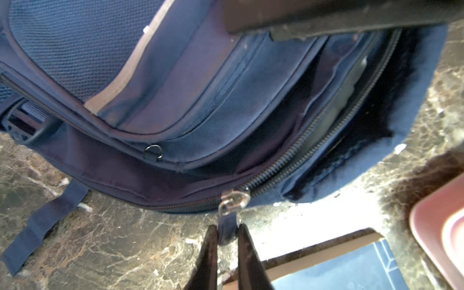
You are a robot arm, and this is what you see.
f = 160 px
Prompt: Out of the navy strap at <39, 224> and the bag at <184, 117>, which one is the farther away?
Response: The navy strap

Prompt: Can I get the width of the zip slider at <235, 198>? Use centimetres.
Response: 1.6 centimetres

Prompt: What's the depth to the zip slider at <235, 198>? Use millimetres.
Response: 80 millimetres

